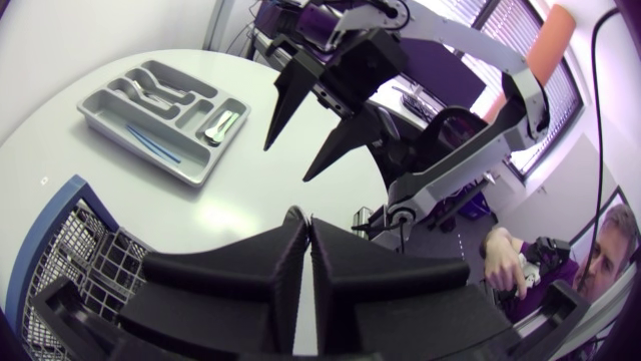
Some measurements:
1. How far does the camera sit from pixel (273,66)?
109.6 cm
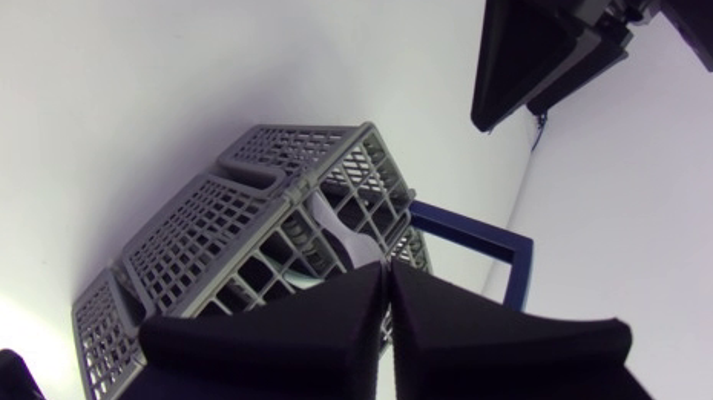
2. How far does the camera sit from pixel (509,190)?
75.1 cm
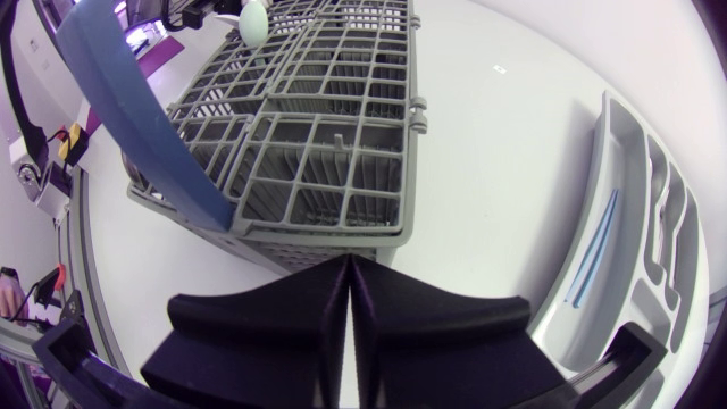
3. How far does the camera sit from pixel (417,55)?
33.0 cm
